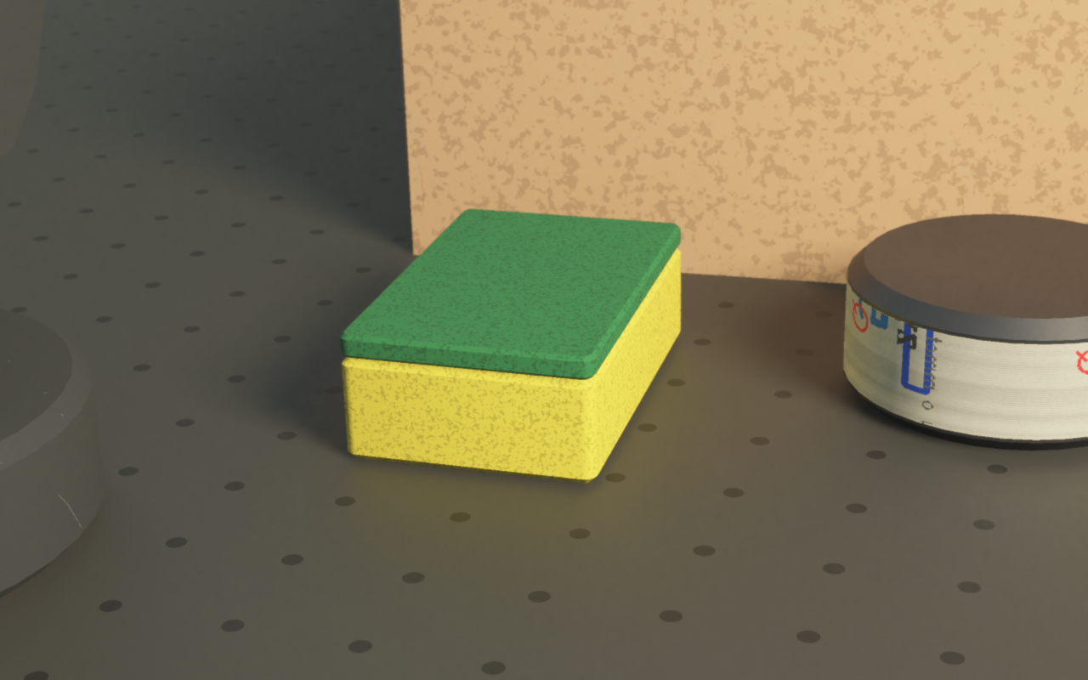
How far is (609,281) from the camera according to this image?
0.48 metres

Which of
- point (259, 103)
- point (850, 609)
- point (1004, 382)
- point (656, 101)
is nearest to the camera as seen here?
point (850, 609)

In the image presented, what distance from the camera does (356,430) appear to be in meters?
0.46

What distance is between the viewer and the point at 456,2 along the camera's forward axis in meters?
0.57

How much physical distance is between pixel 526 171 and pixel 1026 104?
0.15 m

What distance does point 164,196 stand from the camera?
66.3cm

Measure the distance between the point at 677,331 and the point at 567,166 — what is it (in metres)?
0.08

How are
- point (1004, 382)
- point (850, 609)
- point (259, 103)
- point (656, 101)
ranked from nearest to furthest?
1. point (850, 609)
2. point (1004, 382)
3. point (656, 101)
4. point (259, 103)

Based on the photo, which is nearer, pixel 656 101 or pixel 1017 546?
pixel 1017 546

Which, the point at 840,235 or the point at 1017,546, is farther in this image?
the point at 840,235

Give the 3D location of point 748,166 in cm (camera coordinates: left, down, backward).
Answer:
(-6.1, -5.2, -56.3)

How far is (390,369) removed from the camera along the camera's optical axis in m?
0.45

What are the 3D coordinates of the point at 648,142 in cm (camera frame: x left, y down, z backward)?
(-3.1, -6.0, -56.8)

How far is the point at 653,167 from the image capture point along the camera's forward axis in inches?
22.45

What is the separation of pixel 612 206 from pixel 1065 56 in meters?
0.14

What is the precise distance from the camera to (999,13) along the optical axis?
52.7 centimetres

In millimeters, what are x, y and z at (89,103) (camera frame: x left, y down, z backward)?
(189, -98, -780)

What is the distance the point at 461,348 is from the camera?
0.45m

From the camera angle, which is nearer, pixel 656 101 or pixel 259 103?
pixel 656 101

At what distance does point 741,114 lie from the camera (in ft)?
1.83

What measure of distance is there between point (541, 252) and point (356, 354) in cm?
7.2

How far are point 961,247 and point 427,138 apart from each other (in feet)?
0.58

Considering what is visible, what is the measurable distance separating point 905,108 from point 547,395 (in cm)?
16.6
